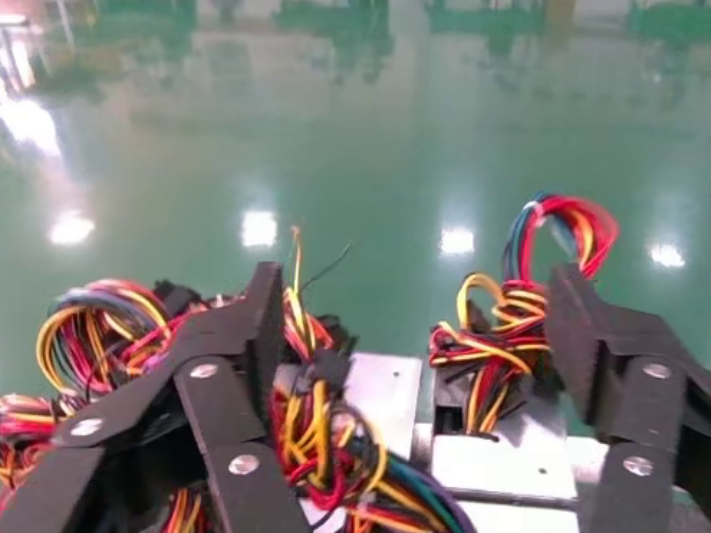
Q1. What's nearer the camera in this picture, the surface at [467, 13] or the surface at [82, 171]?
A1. The surface at [82, 171]

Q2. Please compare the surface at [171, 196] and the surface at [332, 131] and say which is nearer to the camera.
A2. The surface at [171, 196]

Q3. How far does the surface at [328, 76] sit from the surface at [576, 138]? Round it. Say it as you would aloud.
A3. One hundred thirty-five centimetres

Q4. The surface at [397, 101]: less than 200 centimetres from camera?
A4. No

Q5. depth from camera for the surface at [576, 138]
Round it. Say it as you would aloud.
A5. Two hundred sixty-nine centimetres

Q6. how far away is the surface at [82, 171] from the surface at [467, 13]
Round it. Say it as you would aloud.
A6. Two hundred eighty-seven centimetres

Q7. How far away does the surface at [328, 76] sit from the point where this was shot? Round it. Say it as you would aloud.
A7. Three hundred thirty-two centimetres

